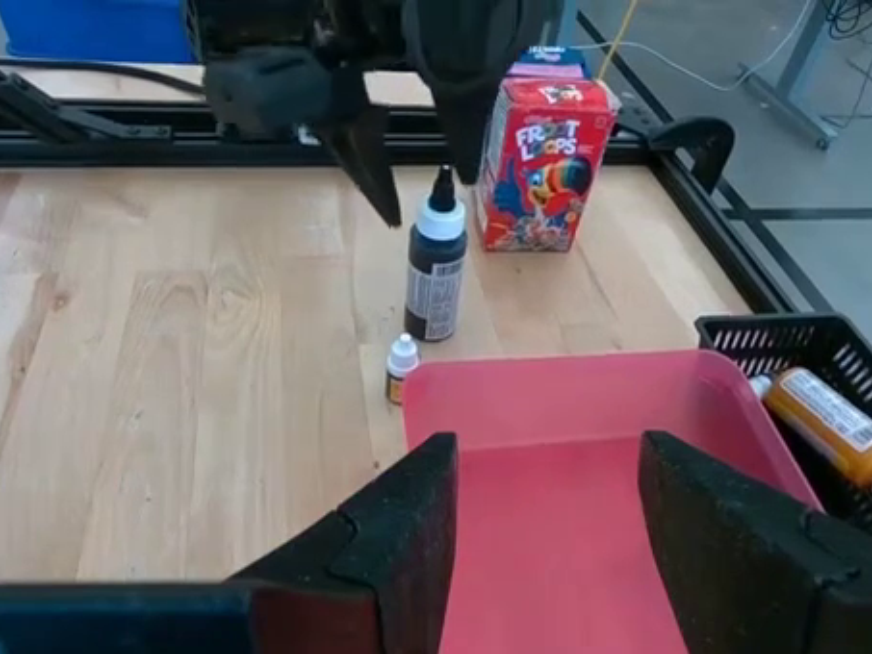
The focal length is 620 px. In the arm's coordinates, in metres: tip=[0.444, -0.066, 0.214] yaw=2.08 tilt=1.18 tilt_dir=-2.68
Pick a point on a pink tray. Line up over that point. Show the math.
Pink tray: at (557, 622)
Spot straight below the gripper: below the picture
Error right in the picture ≈ 0.048 m
Error up in the picture ≈ 0.061 m
Picture right, in the arm's axes = (cos(yaw), sin(yaw)) = (cos(2.08), sin(2.08)) = (-0.487, 0.873)
Picture up, in the arm's axes = (-sin(yaw), cos(yaw)) = (-0.873, -0.487)
Move = error right · picture right + error up · picture up = 0.048 · (-0.487, 0.873) + 0.061 · (-0.873, -0.487) = (-0.077, 0.012) m
Target = tip + move = (0.444, -0.066) + (-0.077, 0.012) = (0.367, -0.054) m
Distance to move = √((-0.077)² + 0.012²) = 0.078 m
Lined up already (within 0.02 m)? 0.078 ≥ 0.02, so no
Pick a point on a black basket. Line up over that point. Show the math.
Black basket: at (772, 343)
Spot straight below the gripper: below the picture
Error right in the picture ≈ 0.197 m
Error up in the picture ≈ 0.229 m
Picture right, in the arm's axes = (cos(yaw), sin(yaw)) = (cos(2.08), sin(2.08)) = (-0.487, 0.873)
Picture up, in the arm's axes = (-sin(yaw), cos(yaw)) = (-0.873, -0.487)
Move = error right · picture right + error up · picture up = 0.197 · (-0.487, 0.873) + 0.229 · (-0.873, -0.487) = (-0.296, 0.060) m
Target = tip + move = (0.444, -0.066) + (-0.296, 0.060) = (0.148, -0.006) m
Distance to move = √((-0.296)² + 0.060²) = 0.302 m
Lined up already (within 0.02 m)? 0.302 ≥ 0.02, so no
